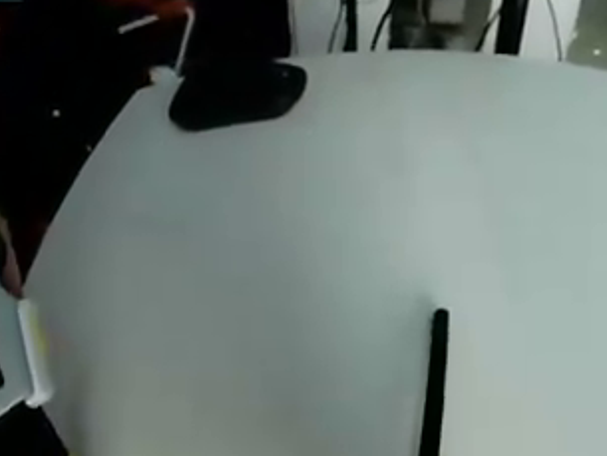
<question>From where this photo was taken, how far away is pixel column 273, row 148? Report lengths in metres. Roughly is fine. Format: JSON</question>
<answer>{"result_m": 0.26}</answer>
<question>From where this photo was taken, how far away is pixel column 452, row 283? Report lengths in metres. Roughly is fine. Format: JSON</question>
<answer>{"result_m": 0.17}</answer>
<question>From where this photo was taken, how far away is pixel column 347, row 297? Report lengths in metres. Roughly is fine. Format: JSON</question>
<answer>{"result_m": 0.17}</answer>
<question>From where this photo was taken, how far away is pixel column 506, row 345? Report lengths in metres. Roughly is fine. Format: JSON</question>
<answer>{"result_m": 0.14}</answer>
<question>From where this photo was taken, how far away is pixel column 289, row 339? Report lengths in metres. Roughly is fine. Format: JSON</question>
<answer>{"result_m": 0.16}</answer>
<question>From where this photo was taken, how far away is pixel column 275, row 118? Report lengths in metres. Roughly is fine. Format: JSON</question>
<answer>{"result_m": 0.28}</answer>
